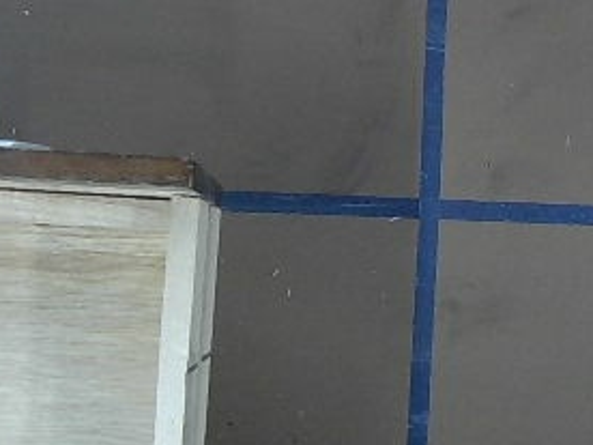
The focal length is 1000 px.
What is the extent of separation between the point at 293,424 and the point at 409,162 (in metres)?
0.139

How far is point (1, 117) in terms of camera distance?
483 millimetres

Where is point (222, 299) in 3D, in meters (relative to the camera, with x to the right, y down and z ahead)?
(-0.035, 0.037, 0.484)

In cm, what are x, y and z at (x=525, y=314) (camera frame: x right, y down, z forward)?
(11.2, 4.5, 47.9)

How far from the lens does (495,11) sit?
0.471 meters

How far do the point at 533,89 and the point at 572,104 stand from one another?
0.066 feet

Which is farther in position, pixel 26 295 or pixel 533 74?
pixel 533 74

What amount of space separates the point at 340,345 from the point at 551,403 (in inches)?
4.25

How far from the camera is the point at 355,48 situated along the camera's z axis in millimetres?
475

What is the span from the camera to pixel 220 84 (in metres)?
0.478

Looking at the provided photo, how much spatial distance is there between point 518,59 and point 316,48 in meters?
0.097

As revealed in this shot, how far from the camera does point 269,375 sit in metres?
0.486

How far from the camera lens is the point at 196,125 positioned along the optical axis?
1.575 ft

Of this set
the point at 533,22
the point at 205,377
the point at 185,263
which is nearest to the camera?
the point at 185,263

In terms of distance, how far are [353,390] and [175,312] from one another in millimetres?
185

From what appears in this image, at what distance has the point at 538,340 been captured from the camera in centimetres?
47.9

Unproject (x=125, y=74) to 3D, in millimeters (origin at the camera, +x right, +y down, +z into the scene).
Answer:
(-79, -69, 480)

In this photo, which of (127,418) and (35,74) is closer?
(127,418)

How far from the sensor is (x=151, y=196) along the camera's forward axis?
33.3 centimetres

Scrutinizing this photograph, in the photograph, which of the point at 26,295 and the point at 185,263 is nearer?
the point at 185,263

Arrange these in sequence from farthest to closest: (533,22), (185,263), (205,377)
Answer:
(533,22) > (205,377) > (185,263)

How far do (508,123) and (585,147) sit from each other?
4.0cm

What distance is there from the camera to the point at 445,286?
1.574 feet
